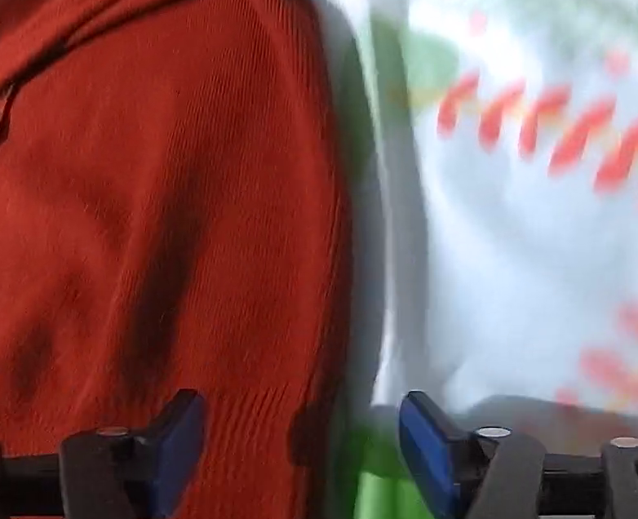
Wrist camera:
[INFO] camera depth of point 287,96 (m): 0.245
[INFO] point 148,463 z-depth (m): 0.091
[INFO] range to point 194,185 (m): 0.246
